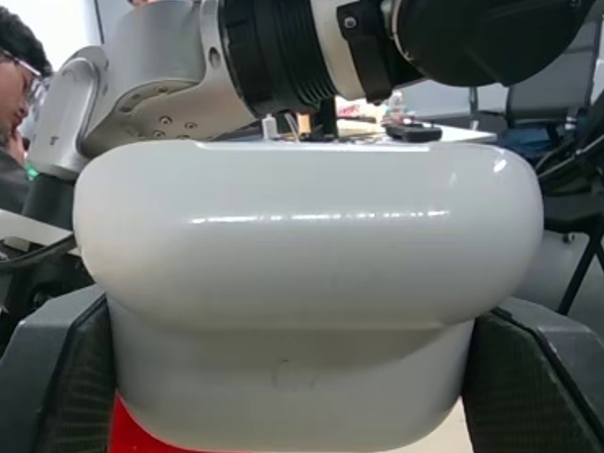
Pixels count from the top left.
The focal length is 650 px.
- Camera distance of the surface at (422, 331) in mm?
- approx. 84 millimeters
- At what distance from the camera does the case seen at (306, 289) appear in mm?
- approx. 74 millimeters
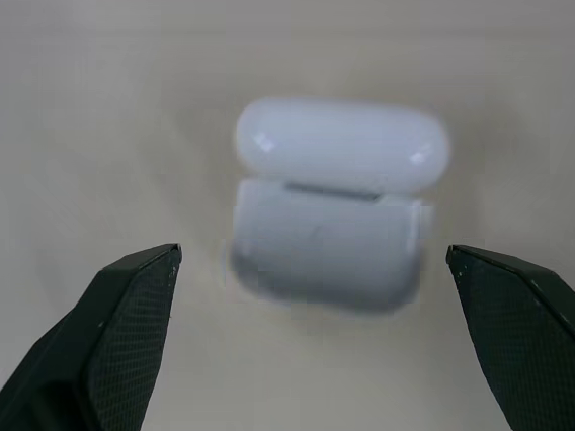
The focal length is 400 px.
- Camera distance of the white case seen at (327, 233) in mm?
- approx. 93 millimeters
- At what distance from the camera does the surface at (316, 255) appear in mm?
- approx. 92 millimeters
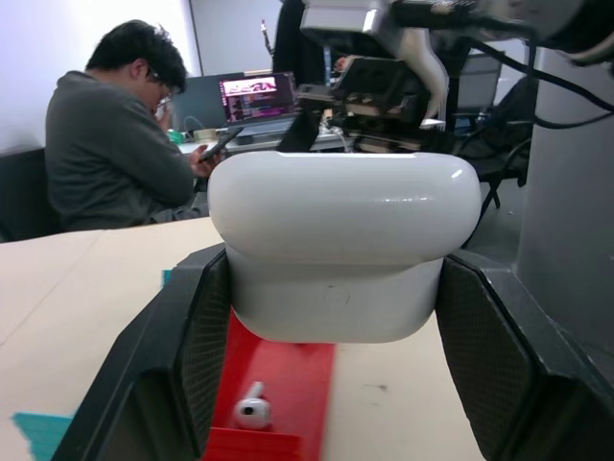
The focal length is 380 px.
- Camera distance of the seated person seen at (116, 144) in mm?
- approx. 867 millimeters
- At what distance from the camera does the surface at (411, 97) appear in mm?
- approx. 209 millimeters
